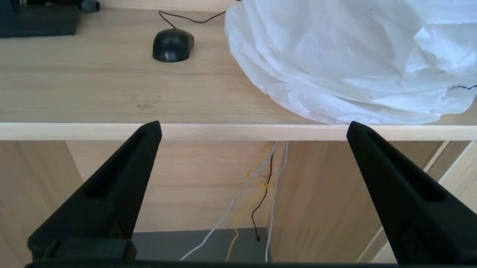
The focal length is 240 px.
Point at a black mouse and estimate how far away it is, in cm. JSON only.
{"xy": [173, 45], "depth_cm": 32.0}
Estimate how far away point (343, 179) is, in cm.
47.3
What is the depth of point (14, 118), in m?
0.210
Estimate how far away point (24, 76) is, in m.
0.267
